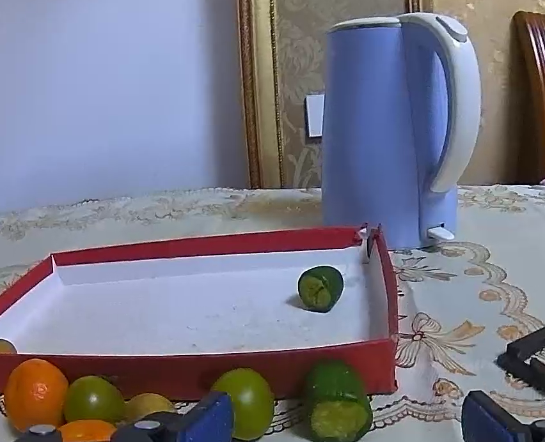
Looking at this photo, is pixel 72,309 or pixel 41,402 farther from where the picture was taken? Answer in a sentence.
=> Pixel 72,309 is deeper.
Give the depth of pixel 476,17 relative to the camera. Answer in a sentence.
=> That's 99.1cm.
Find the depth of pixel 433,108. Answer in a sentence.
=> Pixel 433,108 sits about 42.9cm away.
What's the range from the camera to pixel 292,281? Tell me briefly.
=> 39.9cm, roughly.
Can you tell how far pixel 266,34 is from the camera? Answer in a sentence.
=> It's roughly 94.0cm from the lens.
